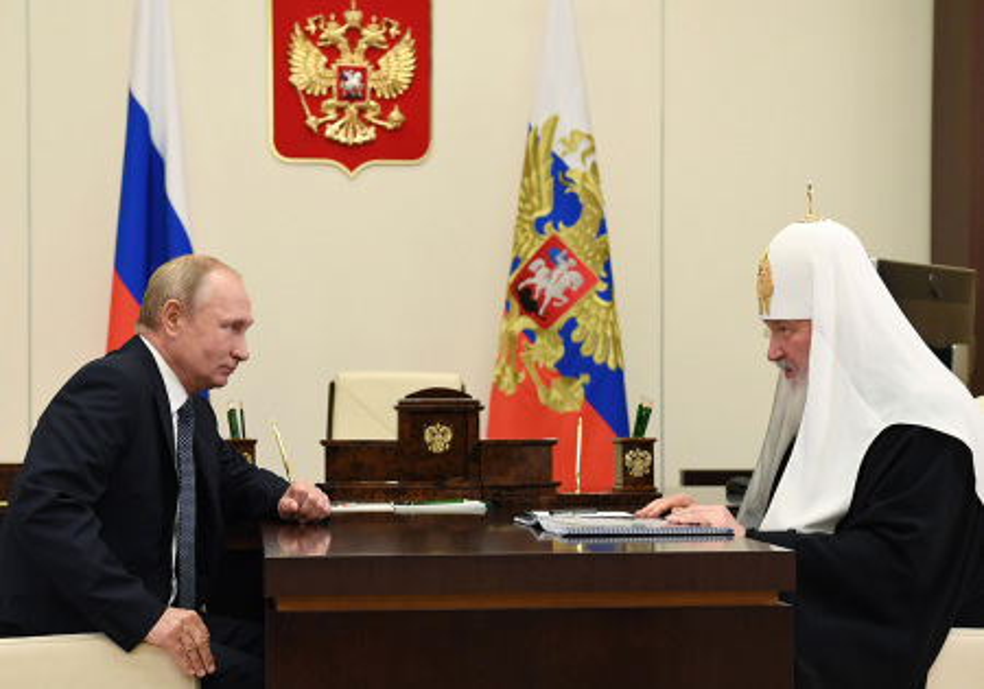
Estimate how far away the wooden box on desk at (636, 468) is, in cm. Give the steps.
Opposite edges: (634, 437), (634, 491)
True span ≈ 14.7 cm
Span in the image = 491 - 437 = 54 px
Focal length ≈ 1260 px
Depth = focal length · true span / span in the image = 1260 · 14.7 / 54 = 343.0 cm
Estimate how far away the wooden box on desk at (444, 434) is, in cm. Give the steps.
Opposite edges: (439, 388), (439, 482)
True span ≈ 23.5 cm
Span in the image = 482 - 388 = 94 px
Depth = focal length · true span / span in the image = 1260 · 23.5 / 94 = 315.0 cm
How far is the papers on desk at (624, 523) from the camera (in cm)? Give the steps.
Opposite edges: (528, 527), (731, 528)
True span ≈ 36.0 cm
Span in the image = √((731 - 528)² + (528 - 527)²) = 203 px
Depth = focal length · true span / span in the image = 1260 · 36.0 / 203 = 223.4 cm
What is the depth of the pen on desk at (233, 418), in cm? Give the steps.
Opposite edges: (231, 402), (236, 439)
True span ≈ 10.8 cm
Span in the image = √((236 - 231)² + (439 - 402)²) = 37 px
Depth = focal length · true span / span in the image = 1260 · 10.8 / 37 = 367.8 cm
